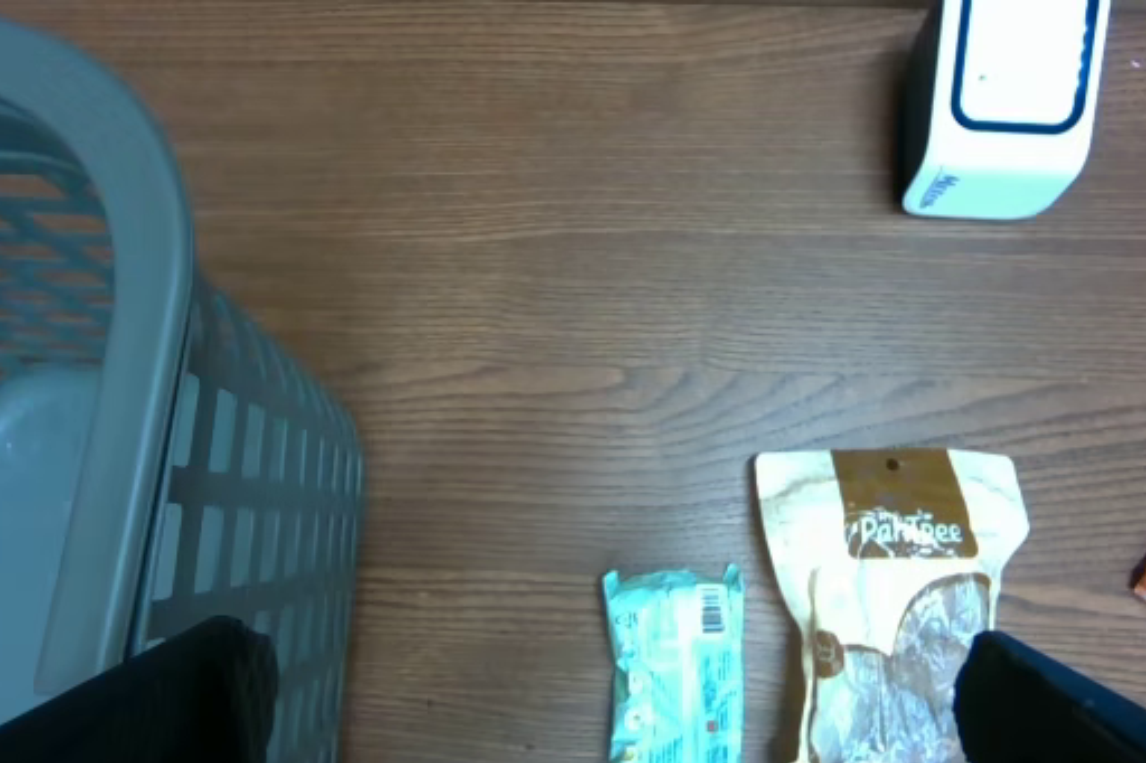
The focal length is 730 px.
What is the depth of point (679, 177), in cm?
46.3
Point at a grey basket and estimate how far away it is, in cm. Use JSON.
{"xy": [126, 459], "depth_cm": 13.1}
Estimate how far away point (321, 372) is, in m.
0.444
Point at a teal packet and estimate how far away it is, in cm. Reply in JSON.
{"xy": [674, 611], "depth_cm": 39.5}
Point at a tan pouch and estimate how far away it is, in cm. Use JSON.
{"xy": [898, 524], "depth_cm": 39.0}
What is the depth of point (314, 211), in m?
0.462
